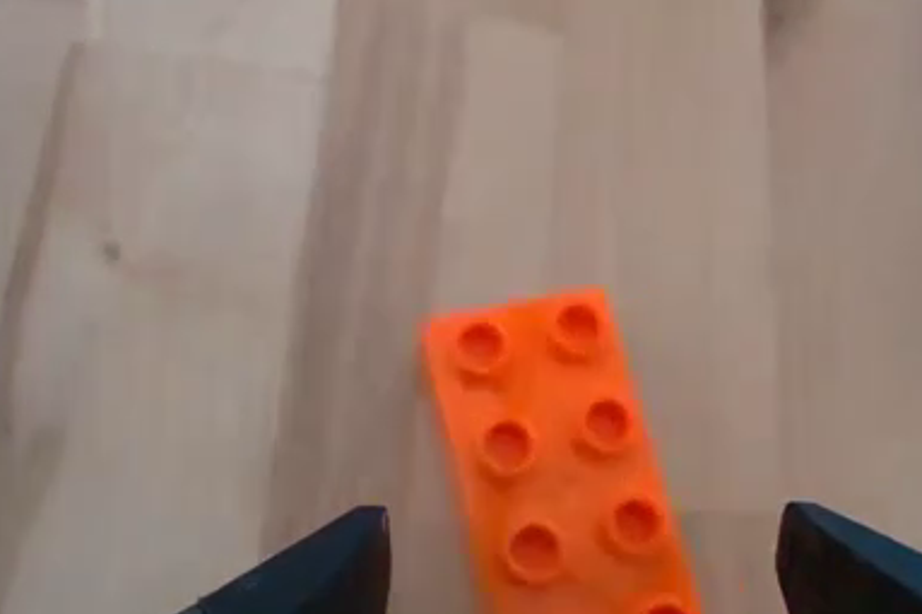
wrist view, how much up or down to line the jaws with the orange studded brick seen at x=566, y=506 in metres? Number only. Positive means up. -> 0.004
